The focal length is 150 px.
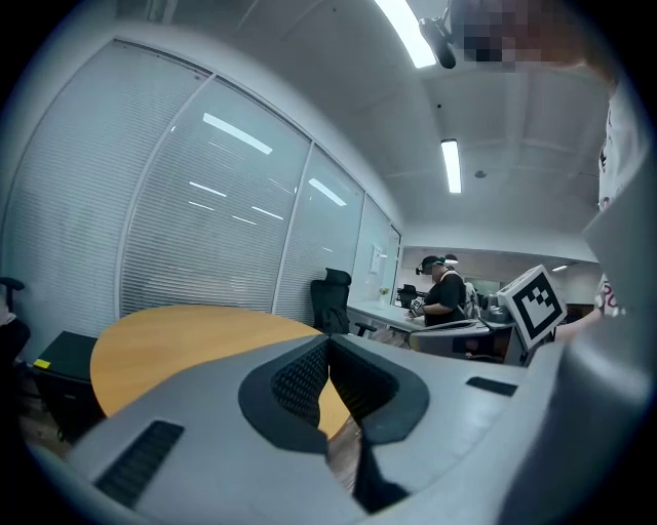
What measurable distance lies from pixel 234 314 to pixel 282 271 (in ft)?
1.709

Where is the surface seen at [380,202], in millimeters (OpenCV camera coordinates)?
(913, -1043, 2593)

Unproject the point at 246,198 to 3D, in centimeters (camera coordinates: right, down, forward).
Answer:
(-58.5, -44.5, 98.4)

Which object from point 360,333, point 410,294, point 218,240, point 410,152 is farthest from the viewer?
point 410,294

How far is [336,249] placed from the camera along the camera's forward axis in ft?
5.745

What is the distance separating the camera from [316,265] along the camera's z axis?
1538 millimetres

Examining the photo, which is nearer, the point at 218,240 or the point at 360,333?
the point at 218,240

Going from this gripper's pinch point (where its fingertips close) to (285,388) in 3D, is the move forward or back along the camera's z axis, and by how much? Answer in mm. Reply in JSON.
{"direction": "back", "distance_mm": 45}

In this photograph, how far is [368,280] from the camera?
2.420 meters

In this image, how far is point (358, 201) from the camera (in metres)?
2.053

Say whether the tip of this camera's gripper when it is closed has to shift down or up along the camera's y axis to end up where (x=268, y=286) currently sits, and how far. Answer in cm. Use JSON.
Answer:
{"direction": "down", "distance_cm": 15.2}

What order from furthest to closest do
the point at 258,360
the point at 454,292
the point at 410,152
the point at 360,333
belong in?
the point at 410,152 > the point at 360,333 > the point at 454,292 > the point at 258,360

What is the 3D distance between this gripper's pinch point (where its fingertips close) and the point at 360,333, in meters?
1.571

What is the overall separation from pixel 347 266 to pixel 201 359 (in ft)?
5.680

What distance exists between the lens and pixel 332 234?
1681 mm

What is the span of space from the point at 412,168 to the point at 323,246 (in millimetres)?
2746

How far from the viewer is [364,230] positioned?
7.274ft

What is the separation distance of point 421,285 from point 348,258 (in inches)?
124.32

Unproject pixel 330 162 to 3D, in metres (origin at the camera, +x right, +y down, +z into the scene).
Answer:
(0.010, -1.107, 1.569)

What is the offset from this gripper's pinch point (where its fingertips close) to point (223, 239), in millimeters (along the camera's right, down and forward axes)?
(-703, -194, 788)

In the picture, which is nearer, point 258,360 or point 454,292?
point 258,360

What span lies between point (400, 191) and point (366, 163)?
1624 mm

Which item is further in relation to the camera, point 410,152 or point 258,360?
point 410,152

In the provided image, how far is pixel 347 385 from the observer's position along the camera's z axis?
0.082 meters

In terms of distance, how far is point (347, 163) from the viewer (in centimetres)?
181.2

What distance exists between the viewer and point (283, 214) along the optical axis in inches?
48.22

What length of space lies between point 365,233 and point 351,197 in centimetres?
59.5
